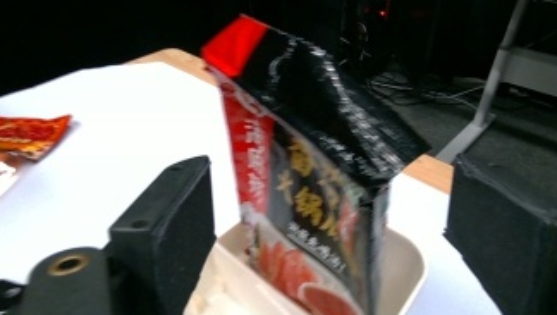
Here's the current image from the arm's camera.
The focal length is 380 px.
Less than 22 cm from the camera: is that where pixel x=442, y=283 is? No
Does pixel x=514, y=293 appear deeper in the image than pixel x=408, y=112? No
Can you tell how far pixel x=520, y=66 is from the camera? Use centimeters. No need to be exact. Around 143 cm
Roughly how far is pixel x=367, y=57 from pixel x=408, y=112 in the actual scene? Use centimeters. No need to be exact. Around 41 cm
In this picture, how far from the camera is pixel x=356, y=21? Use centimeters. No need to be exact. Around 184 cm
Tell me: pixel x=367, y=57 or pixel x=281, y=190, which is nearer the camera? Pixel x=281, y=190
